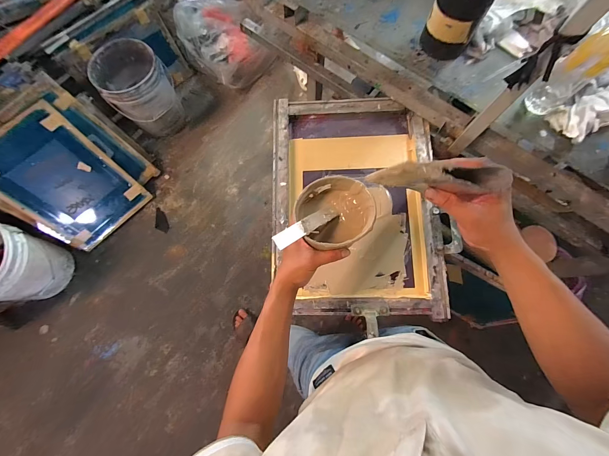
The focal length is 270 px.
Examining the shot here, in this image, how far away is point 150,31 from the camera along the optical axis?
1.435 meters

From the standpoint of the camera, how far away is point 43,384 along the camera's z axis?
1247mm

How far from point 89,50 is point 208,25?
24.54 inches

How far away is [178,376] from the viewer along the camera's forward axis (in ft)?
4.084

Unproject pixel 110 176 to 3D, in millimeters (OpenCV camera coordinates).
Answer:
(-954, -255, 1347)

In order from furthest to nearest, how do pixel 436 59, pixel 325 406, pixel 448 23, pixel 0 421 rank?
pixel 0 421 → pixel 436 59 → pixel 448 23 → pixel 325 406

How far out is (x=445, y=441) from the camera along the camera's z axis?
211mm

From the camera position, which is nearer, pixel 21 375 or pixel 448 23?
pixel 448 23

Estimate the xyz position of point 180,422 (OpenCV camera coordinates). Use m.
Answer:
(-0.537, 0.844, 1.187)

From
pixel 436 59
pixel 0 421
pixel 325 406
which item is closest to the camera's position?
pixel 325 406

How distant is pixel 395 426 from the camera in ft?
0.821

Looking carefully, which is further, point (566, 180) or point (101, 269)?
point (101, 269)

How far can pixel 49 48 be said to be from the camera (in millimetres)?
1308

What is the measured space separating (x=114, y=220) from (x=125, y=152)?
358 mm

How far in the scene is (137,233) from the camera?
146.1 cm

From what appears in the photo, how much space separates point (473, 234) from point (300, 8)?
2.352 feet

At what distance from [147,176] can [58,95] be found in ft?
1.547

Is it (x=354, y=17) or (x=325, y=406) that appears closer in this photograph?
(x=325, y=406)

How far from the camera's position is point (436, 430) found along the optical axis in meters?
0.226

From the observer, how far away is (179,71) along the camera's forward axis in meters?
1.670

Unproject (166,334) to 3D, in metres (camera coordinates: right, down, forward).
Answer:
(-0.653, 0.502, 1.292)

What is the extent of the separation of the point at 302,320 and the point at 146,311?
762mm

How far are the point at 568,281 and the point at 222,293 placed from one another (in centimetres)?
149.6
